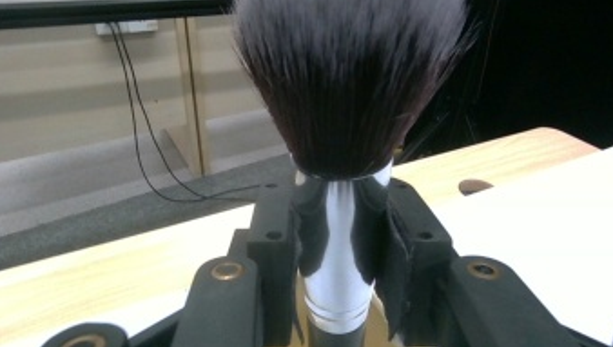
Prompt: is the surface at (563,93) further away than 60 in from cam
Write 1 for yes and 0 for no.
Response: 0

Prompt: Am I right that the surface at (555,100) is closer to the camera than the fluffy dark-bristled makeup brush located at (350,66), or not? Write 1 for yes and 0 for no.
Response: 0

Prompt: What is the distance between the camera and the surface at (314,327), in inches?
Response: 4.4 in.

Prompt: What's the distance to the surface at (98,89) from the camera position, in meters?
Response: 1.169 m.

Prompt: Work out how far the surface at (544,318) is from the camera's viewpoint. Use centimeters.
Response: 5.9 cm.

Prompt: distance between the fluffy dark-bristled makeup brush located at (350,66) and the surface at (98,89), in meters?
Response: 1.291 m.

